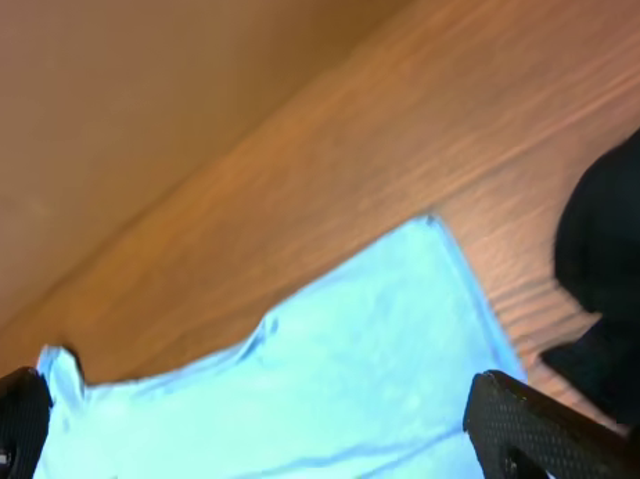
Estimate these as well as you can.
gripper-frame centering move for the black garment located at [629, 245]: 233 mm to the right, 55 mm down.
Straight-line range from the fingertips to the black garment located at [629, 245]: 300 mm.
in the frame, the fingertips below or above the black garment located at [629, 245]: Below.
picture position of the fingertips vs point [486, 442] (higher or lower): Higher.
